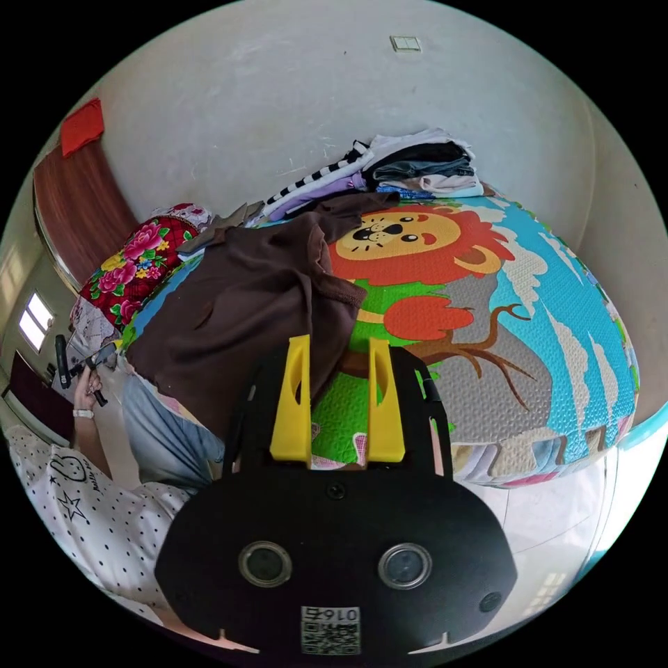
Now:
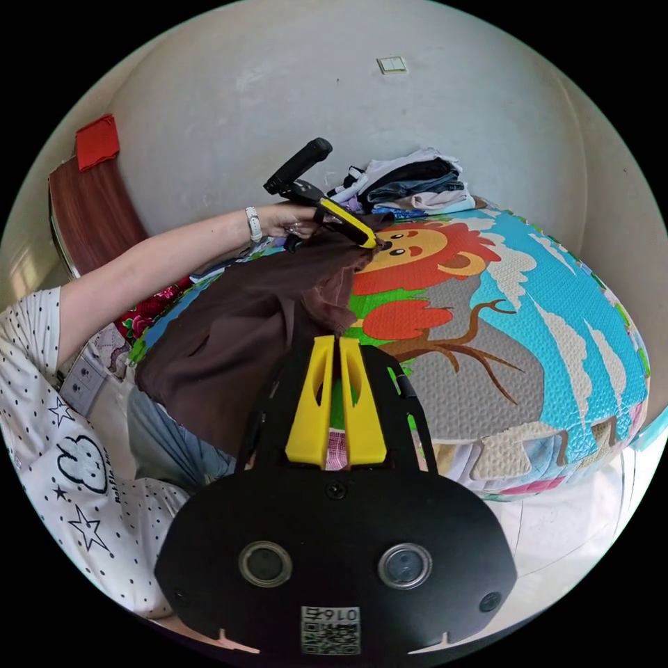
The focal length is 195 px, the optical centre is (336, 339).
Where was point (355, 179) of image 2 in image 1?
[359, 155]
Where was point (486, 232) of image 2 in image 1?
[497, 226]
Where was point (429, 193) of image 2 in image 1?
[439, 175]
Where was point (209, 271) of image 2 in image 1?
[198, 247]
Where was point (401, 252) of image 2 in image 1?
[413, 239]
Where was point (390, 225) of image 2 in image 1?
[395, 205]
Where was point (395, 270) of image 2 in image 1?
[410, 259]
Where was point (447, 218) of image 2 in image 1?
[456, 204]
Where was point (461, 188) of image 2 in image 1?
[471, 174]
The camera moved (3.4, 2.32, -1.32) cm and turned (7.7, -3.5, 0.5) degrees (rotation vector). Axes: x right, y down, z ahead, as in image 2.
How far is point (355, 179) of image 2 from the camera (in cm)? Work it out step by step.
In image 1: (359, 155)
Lens distortion: too large to triangulate
Depth by eye ≈ 50.9 cm
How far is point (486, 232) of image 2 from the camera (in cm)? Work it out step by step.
In image 1: (497, 226)
Lens distortion: too large to triangulate
Depth by eye ≈ 28.8 cm
